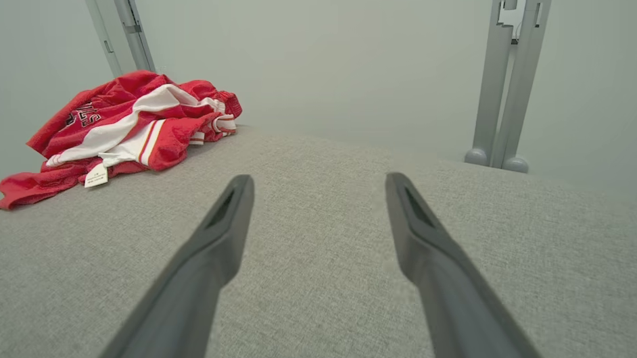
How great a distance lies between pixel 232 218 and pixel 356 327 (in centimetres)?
15.0

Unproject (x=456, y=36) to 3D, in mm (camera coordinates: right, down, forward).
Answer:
(241, -248, 570)

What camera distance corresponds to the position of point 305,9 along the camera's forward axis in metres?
0.69

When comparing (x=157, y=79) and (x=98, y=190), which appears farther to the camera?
(x=157, y=79)

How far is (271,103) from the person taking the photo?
87.3cm

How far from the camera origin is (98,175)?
0.39 m

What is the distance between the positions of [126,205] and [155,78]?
0.754 feet

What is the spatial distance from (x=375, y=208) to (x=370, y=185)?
4.2cm

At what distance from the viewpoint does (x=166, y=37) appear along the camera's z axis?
3.147ft

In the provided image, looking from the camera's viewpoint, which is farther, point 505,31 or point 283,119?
point 283,119

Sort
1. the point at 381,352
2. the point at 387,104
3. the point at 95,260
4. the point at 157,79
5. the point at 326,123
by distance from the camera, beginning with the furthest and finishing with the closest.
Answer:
the point at 326,123
the point at 387,104
the point at 157,79
the point at 95,260
the point at 381,352

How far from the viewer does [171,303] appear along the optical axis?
65 mm

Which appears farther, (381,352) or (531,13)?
(531,13)

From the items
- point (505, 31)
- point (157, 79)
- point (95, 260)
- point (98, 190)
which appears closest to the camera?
point (95, 260)

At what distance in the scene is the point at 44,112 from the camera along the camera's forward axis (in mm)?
840

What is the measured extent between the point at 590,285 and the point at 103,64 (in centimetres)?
115.2

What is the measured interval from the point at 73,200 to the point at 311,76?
0.54 meters

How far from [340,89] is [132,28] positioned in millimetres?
722

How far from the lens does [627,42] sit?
0.45m

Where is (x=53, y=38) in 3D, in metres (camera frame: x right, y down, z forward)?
(-0.701, -0.370, 0.816)

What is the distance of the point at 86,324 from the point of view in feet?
0.76

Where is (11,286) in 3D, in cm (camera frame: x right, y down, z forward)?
(-26.0, 9.2, 27.0)

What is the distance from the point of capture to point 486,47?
554 millimetres
